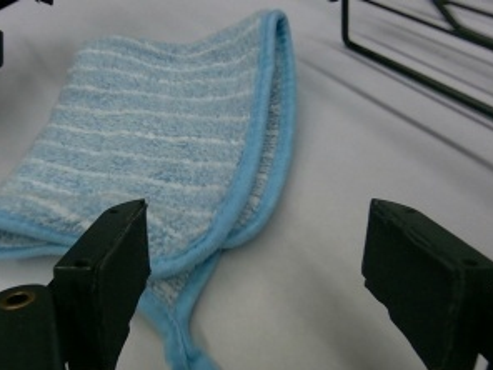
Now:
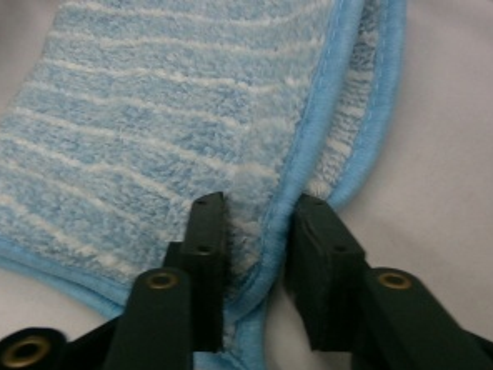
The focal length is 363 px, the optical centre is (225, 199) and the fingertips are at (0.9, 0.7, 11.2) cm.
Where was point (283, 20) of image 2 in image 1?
[222, 98]
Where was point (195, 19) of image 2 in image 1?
[162, 97]
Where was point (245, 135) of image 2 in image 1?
[198, 169]
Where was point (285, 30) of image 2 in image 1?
[224, 105]
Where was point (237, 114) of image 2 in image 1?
[191, 156]
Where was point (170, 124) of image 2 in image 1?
[146, 166]
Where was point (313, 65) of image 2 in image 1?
[245, 131]
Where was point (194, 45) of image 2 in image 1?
[161, 115]
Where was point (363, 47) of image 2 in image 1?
[271, 114]
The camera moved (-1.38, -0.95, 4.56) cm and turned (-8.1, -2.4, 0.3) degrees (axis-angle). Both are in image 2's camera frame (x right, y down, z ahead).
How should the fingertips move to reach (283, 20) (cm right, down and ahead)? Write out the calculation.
In image 1: (222, 98)
Lens distortion: small
With the camera's turn undone = (222, 98) rotated by (8.1, 2.4, -0.3) degrees = (237, 40)
Parallax in x = 237 − 283 = -46 px
Pixels from centre = 237 − 225 = 12 px
Depth = (focal length × move right − pixels from centre × move ahead) ÷ parallax = (363 × (-1.38) − 12 × 4.56) ÷ (-46) = (-500.94 − 54.72) ÷ (-46) = -555.66 ÷ (-46) = 12.1 cm
Right of the camera = (x − centre x) × depth ÷ focal length = (283 − 225) × 12.1 ÷ 363 = 1.9 cm
Down from the camera = (y − centre y) × depth ÷ focal length = (20 − 199) × 12.1 ÷ 363 = -6.0 cm
Offset = (right, down, depth) − fingertips = (1.9, -6.0, 12.1) − (0.9, 0.7, 11.2) = (1.0, -6.7, 0.9) cm
Would the fingertips close on that exact spot? no
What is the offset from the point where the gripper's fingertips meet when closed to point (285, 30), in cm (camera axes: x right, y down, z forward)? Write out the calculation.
In image 1: (224, 105)
Lens distortion: small
With the camera's turn undone = (224, 105) rotated by (8.1, 2.4, -0.3) degrees = (239, 48)
Parallax in x = 239 − 285 = -46 px
Pixels from centre = 239 − 225 = 14 px
Depth = (focal length × move right − pixels from centre × move ahead) ÷ parallax = (363 × (-1.38) − 14 × 4.56) ÷ (-46) = (-500.94 − 63.84) ÷ (-46) = -564.78 ÷ (-46) = 12.3 cm
Right of the camera = (x − centre x) × depth ÷ focal length = (285 − 225) × 12.3 ÷ 363 = 2.0 cm
Down from the camera = (y − centre y) × depth ÷ focal length = (30 − 199) × 12.3 ÷ 363 = -5.7 cm
Offset = (right, down, depth) − fingertips = (2.0, -5.7, 12.3) − (0.9, 0.7, 11.2) = (1.1, -6.4, 1.1) cm
Would the fingertips close on that exact spot? no
